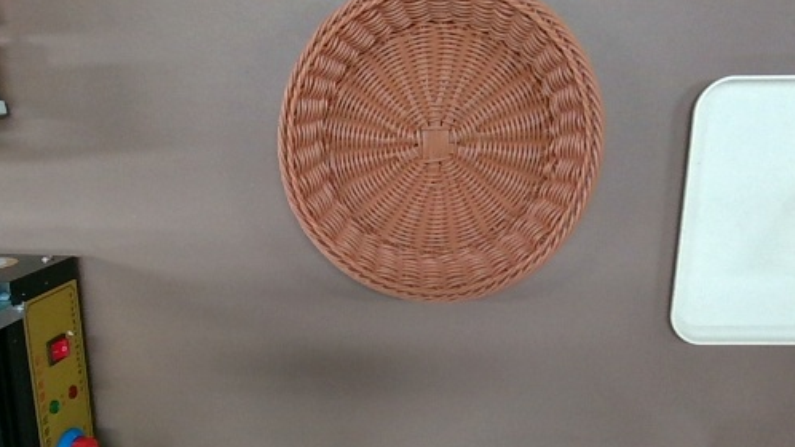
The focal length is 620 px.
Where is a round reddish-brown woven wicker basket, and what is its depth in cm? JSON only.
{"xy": [442, 115], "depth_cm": 58.9}
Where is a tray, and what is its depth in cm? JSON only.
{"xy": [768, 142], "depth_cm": 59.3}
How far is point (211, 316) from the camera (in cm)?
67.1
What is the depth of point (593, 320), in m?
0.649
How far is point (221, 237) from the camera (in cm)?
64.8
